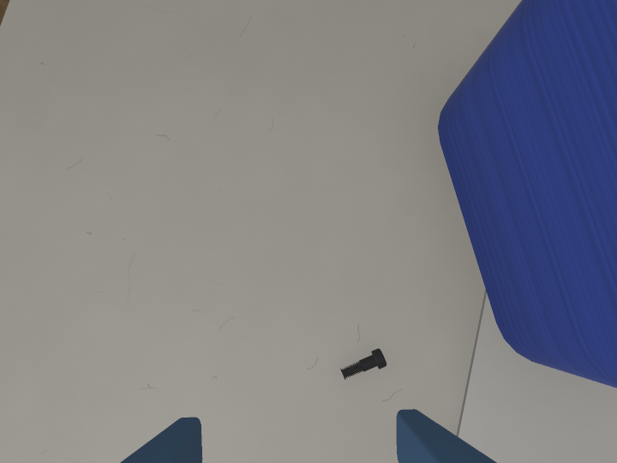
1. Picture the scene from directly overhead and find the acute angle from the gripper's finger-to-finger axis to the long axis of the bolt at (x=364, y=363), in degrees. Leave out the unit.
21
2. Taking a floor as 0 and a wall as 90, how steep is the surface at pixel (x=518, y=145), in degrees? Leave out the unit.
90
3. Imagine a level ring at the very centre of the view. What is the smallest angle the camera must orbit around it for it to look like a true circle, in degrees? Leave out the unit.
8
